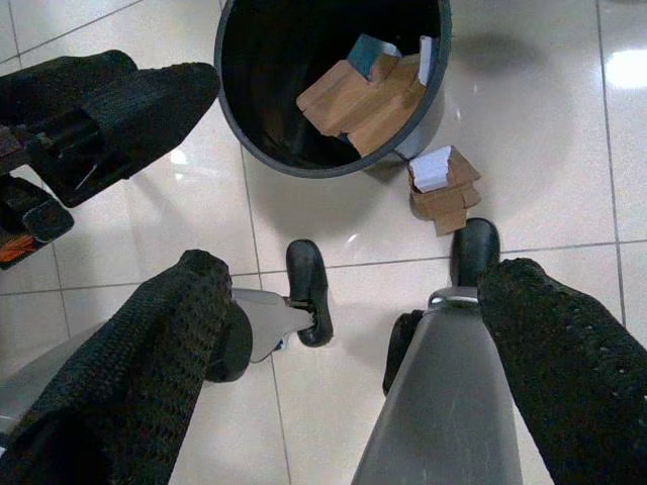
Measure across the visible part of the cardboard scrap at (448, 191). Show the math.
Physical span: about 10.4 cm
Edges: (416, 210), (480, 174)
Span in the image = sqrt((480 - 416)^2 + (210 - 174)^2) = 73 px
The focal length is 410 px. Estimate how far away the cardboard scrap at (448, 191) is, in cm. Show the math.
Depth = focal length * physical span / span in the image = 410 * 10.4 / 73 = 58.4 cm
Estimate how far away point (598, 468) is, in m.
0.062
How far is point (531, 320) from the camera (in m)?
0.079
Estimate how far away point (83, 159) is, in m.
0.129
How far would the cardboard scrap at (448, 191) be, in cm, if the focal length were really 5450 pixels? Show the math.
Depth = focal length * physical span / span in the image = 5450 * 10.4 / 73 = 776.4 cm
